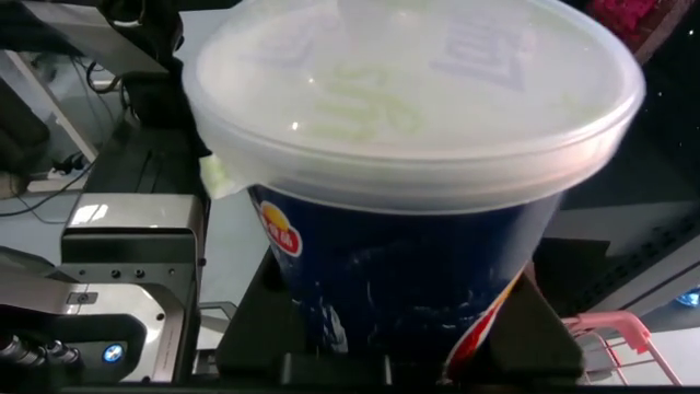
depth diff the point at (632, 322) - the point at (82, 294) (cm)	9.5
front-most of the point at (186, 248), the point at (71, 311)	point at (71, 311)
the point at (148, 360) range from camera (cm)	33.8
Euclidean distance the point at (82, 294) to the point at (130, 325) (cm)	5.9
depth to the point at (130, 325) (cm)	35.5
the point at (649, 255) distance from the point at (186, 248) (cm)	49.5
